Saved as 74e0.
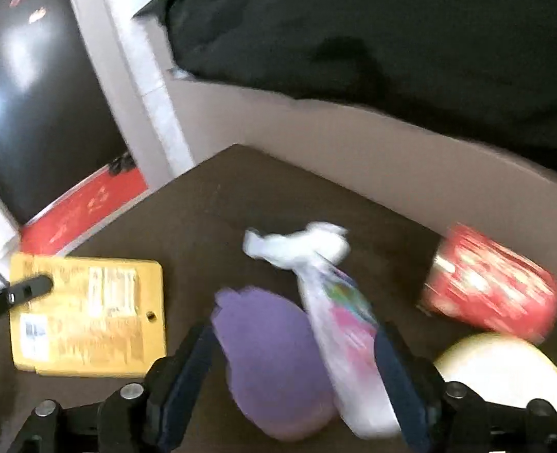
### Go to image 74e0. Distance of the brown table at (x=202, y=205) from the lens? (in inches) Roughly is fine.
approx. 15 inches

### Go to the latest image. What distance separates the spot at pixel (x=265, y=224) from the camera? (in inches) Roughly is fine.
approx. 13 inches

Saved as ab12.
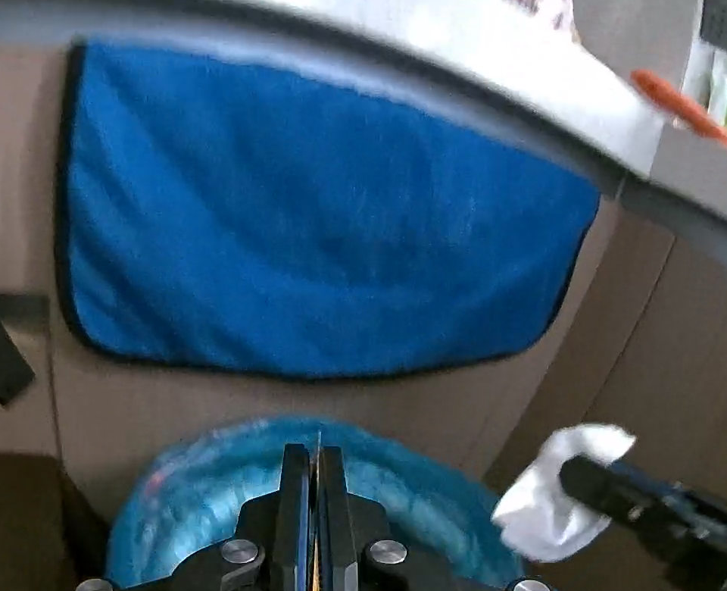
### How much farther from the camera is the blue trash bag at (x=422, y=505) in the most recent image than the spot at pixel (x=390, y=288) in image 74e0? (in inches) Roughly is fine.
3 inches

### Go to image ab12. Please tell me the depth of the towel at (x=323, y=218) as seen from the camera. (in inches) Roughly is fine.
approx. 10 inches

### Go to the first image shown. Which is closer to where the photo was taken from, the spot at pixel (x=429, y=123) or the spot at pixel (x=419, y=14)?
the spot at pixel (x=419, y=14)

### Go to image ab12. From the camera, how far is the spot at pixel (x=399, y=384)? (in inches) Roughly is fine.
approx. 14 inches

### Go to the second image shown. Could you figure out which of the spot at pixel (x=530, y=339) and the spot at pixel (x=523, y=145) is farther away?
the spot at pixel (x=530, y=339)

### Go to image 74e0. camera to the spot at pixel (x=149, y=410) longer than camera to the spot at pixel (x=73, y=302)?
no

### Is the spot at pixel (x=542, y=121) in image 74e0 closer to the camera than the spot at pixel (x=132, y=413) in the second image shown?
yes

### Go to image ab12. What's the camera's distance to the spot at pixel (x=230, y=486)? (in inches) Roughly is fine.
approx. 11 inches

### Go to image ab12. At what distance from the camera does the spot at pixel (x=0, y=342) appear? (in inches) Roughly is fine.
approx. 7 inches

